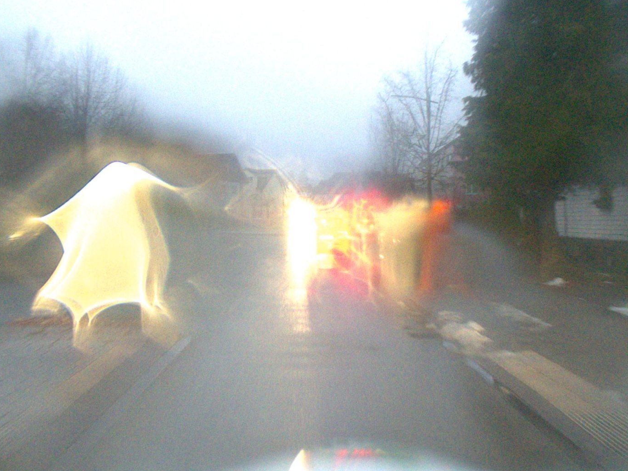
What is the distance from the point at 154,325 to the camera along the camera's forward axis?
9.31m

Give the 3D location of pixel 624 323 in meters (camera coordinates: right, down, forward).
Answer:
(4.29, 1.16, 10.20)

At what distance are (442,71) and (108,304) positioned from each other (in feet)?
34.5

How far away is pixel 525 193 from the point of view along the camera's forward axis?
18.4m

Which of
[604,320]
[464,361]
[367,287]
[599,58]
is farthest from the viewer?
[367,287]

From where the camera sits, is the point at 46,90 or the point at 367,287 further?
the point at 46,90

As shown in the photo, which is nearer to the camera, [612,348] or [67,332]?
[612,348]

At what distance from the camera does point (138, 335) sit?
352 inches

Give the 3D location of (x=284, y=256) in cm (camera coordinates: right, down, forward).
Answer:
(-106, 73, 2655)

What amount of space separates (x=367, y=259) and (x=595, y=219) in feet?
26.5

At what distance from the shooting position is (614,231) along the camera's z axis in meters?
20.7

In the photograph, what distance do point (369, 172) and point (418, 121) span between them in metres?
10.9

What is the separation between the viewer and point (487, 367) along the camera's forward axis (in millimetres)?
7816

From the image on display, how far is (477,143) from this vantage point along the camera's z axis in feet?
55.6

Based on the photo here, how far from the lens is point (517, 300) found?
1335cm

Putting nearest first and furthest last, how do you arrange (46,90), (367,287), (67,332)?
(67,332)
(367,287)
(46,90)

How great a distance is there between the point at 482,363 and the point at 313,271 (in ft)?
61.3

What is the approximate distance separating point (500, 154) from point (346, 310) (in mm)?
5519

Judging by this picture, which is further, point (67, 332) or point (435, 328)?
point (435, 328)

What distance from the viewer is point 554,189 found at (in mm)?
16642

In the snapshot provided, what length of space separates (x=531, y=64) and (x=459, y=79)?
2717mm

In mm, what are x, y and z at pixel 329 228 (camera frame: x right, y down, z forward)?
(560, -244, 26646)

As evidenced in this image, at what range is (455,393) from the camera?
6749 millimetres
